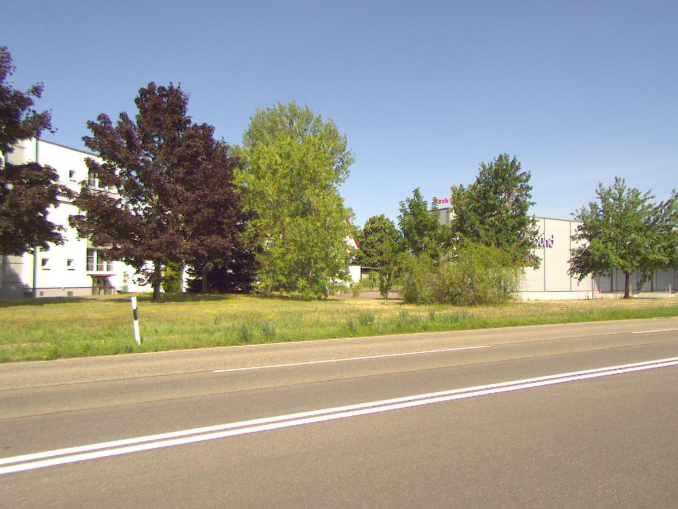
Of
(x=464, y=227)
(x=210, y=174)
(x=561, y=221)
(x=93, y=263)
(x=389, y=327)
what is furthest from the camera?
(x=561, y=221)

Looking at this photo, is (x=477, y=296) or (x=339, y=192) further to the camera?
(x=339, y=192)

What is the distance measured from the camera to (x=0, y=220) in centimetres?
1768

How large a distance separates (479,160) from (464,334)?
20805mm

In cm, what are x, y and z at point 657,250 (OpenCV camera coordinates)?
(2166, -27, 3451)

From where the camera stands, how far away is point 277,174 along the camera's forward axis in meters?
29.6

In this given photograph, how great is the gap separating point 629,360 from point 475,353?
2.42m

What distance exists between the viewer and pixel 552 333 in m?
12.4

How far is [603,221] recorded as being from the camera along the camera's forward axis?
1466 inches

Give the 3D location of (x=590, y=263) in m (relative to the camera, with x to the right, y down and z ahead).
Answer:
(17.79, 0.63, 35.88)

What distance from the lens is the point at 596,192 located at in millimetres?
37227

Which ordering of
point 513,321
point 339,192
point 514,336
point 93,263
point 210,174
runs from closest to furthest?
point 514,336 → point 513,321 → point 210,174 → point 339,192 → point 93,263

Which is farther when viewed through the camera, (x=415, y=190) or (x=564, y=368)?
(x=415, y=190)

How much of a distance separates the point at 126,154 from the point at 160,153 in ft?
6.47

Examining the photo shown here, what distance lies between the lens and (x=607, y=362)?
311 inches

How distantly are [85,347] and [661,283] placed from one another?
8290cm

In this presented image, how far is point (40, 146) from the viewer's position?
3060 centimetres

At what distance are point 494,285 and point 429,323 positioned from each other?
10.4 meters

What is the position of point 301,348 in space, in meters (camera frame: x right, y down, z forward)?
(-0.75, 1.81, 9.94)

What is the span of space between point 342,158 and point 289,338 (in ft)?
126

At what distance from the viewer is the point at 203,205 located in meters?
22.8

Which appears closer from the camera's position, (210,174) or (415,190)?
(210,174)

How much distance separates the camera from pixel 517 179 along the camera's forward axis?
3095 centimetres
